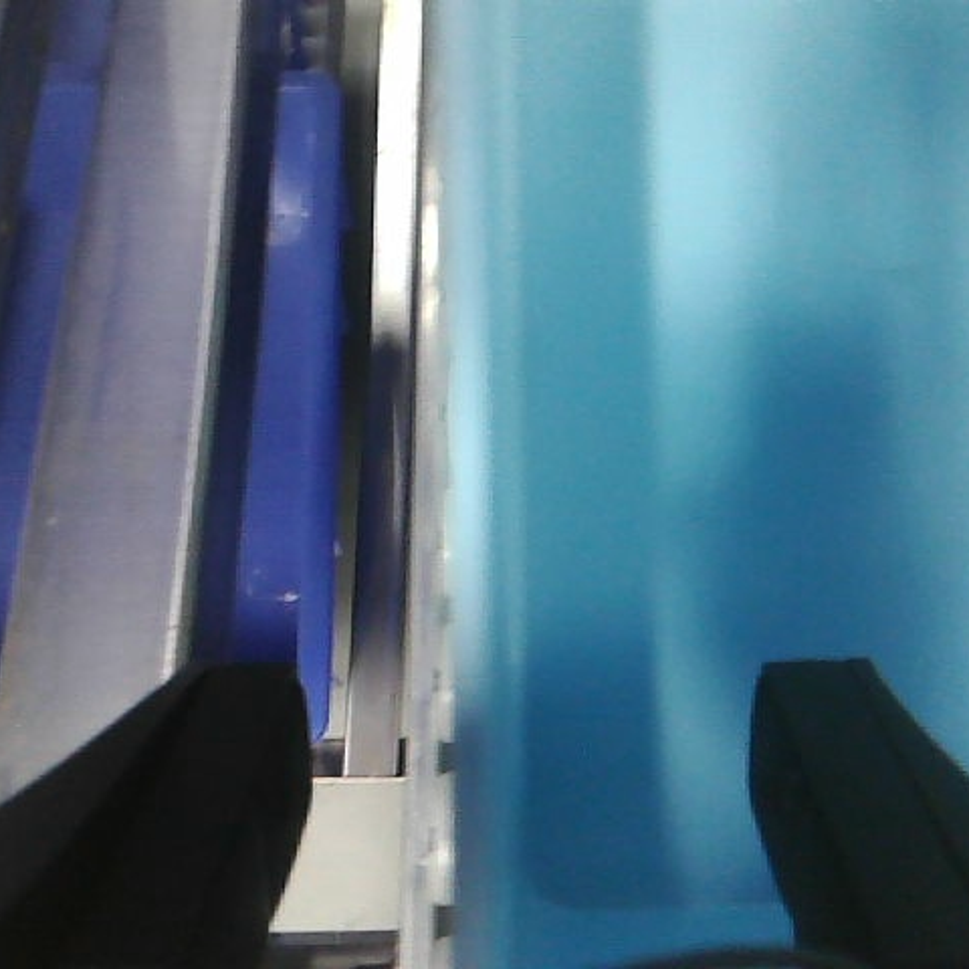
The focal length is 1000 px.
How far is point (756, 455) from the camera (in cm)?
22.4
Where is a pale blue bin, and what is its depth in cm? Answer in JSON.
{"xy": [818, 277], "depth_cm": 22.9}
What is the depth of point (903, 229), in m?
0.232
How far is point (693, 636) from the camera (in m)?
0.217
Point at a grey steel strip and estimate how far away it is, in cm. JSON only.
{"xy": [95, 634], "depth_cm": 21.0}
